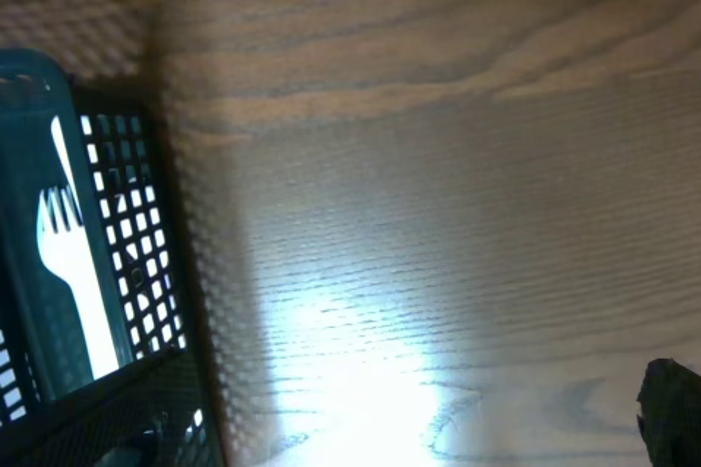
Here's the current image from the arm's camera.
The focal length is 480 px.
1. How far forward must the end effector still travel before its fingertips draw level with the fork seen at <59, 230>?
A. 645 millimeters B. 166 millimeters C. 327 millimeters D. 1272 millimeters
B
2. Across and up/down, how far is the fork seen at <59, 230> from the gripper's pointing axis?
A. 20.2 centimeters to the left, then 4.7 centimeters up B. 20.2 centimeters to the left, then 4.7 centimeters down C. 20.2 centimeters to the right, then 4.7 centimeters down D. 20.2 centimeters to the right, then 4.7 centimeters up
B
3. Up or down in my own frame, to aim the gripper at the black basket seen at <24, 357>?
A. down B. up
A
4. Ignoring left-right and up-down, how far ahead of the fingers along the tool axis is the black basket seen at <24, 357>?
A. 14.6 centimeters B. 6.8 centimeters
A
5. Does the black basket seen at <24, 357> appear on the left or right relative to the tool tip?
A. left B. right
A
